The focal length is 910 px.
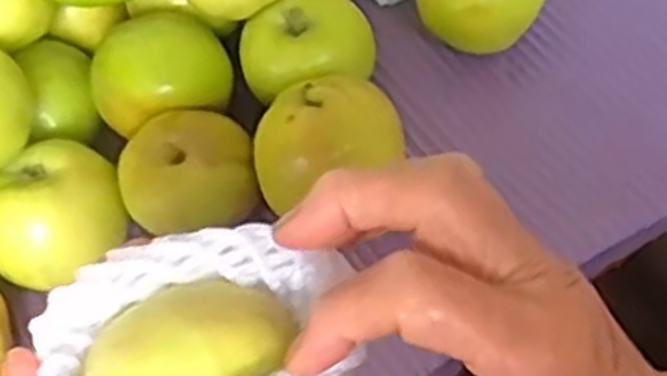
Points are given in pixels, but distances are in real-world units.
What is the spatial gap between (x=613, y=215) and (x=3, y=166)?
0.263 meters

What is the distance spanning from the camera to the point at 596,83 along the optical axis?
1.437ft

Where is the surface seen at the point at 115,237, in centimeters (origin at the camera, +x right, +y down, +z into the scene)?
(-9.4, 2.2, 41.3)

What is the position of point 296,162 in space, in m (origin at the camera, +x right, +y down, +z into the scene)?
(-0.015, -0.011, 0.384)

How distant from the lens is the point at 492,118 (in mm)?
435

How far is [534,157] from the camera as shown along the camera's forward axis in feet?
1.373

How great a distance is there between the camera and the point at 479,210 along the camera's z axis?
9.33 inches

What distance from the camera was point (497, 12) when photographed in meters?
0.428

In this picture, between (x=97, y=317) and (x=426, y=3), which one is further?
(x=426, y=3)

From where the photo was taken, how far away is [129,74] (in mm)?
421

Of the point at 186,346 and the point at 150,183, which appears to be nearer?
the point at 186,346

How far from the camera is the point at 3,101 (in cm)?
39.2

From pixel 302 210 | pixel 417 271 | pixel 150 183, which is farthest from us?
pixel 150 183

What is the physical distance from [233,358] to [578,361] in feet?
0.290

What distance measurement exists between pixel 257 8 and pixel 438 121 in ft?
0.329

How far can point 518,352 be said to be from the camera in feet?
0.712

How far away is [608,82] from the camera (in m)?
0.437

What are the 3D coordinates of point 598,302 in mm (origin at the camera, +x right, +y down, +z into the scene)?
(72, 31, 241)

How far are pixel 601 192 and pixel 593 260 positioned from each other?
0.125ft

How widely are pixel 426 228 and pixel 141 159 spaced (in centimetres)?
21.2

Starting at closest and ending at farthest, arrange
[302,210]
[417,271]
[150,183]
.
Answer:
[417,271]
[302,210]
[150,183]

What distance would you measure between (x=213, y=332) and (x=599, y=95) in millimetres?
264
